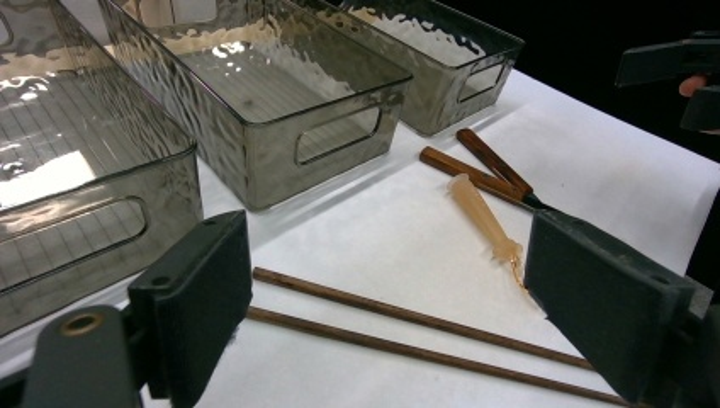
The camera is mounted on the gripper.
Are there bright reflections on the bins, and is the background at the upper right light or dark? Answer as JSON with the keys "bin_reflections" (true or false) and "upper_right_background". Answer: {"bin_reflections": true, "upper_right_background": "dark"}
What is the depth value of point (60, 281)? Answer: 7.1 inches.
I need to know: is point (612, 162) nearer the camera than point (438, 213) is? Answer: No.
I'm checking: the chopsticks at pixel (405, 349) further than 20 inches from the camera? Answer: No.
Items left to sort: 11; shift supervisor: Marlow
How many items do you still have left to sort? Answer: I have 11 items left to sort.
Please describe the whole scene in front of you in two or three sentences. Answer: Three smoky, see-through plastic bins with rippled sides stand along the back and left of a white surface. In front of them lie two long, thin brown sticks, a tan object with a golden tie, and two utensils with wooden handles. My dark gripper fingers are in the foreground, and part of another dark gripper shows at the upper right.
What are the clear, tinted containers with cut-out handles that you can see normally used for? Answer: They are normally used for storing and organizing household items.
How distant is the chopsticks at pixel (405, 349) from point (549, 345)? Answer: 3.8 inches.
